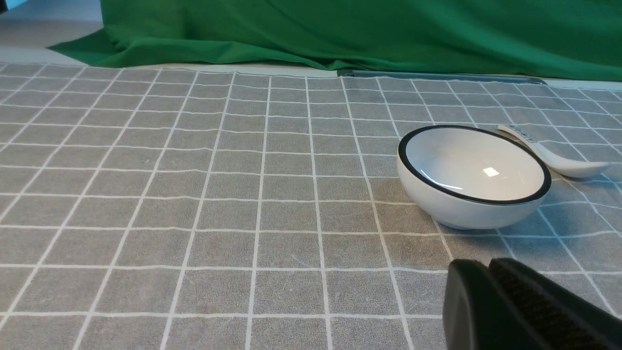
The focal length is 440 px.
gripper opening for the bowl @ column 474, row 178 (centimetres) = 10.9
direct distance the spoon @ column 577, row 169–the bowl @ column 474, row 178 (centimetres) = 12.0
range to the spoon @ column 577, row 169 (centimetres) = 41.8
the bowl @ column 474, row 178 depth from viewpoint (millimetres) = 377
